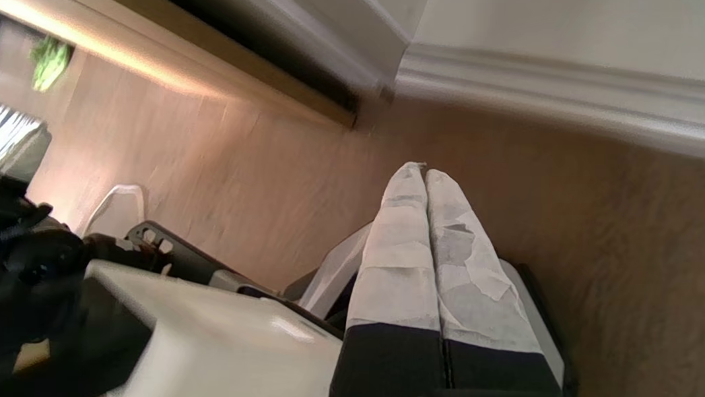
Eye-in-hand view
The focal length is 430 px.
The spot at 174,46 — depth? No need to be exact. -> The depth is 828 mm.
distance camera the spot at 668,272
No need to be exact. -> About 689 mm.
What's the straight distance from the spot at 156,129 over to the spot at 576,117? No need to be exact. -> It comes to 1492 mm.
Please report the distance between the lens and the spot at 576,117. No need to be exact. -> About 759 mm.
The spot at 145,151 farther than the spot at 341,174 by? No need to be exact. -> Just about 597 mm.
What depth would a depth sensor at the camera report for the spot at 513,187? No need to be exact. -> Its depth is about 865 mm.
quick q: the spot at 156,129 under 810 mm from the cam? -> Nope
dist the spot at 341,174 to the spot at 513,187? No need to be exact. -> They're about 447 mm apart.
